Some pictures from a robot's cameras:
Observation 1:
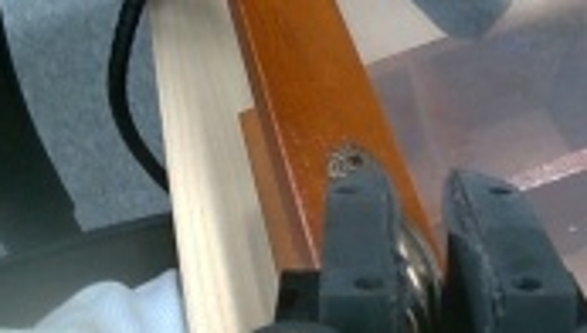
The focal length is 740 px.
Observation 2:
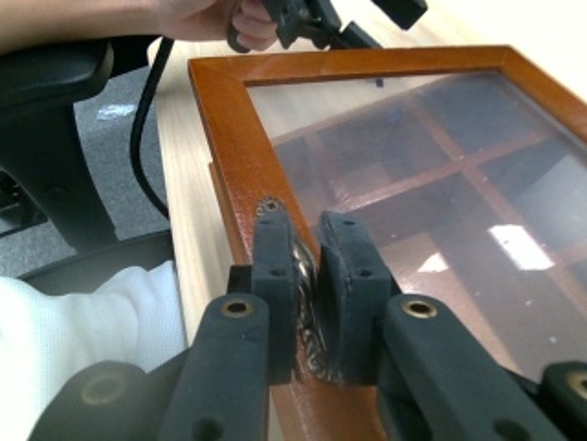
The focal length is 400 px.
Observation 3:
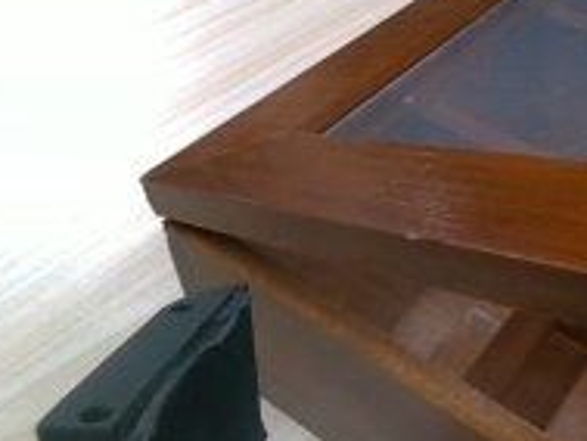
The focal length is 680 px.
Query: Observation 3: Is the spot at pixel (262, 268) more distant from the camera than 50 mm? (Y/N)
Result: Y
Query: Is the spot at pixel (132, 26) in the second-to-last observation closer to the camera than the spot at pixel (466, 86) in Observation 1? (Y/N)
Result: N
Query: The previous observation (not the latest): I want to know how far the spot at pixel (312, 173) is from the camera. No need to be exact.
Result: 188 mm
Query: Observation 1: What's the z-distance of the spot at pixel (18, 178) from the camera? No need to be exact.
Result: 503 mm
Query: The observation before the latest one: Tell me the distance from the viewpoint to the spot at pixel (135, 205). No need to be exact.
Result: 1268 mm
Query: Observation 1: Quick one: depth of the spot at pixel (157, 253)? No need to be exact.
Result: 477 mm
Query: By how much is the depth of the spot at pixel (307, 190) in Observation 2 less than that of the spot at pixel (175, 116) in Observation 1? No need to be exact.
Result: 167 mm
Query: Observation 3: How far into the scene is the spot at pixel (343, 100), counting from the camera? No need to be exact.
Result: 161 mm
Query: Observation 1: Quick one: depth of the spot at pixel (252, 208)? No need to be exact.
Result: 306 mm
